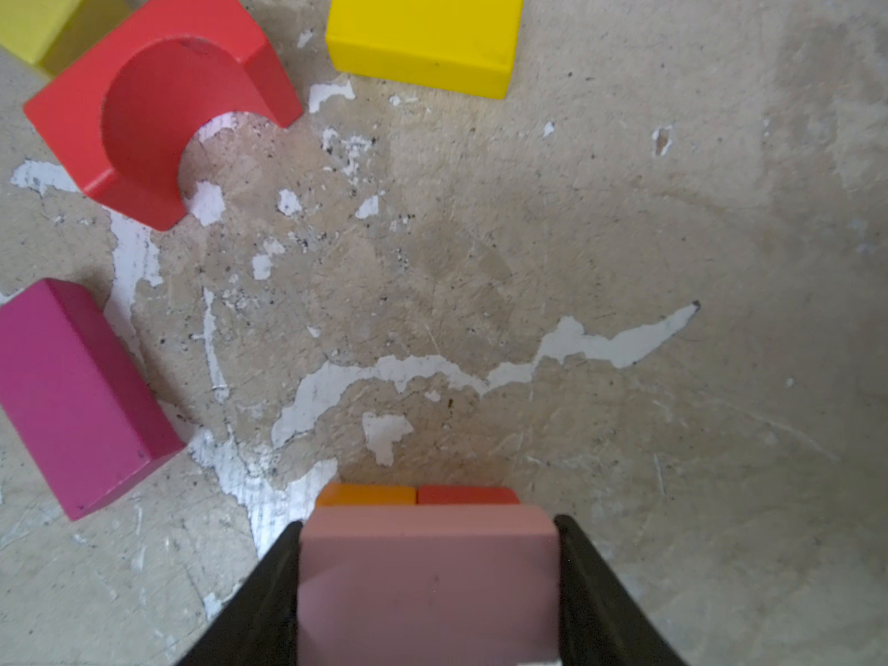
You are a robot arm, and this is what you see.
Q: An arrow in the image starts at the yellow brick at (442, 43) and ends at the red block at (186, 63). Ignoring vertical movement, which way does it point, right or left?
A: left
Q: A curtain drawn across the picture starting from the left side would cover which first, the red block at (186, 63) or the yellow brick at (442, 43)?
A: the red block
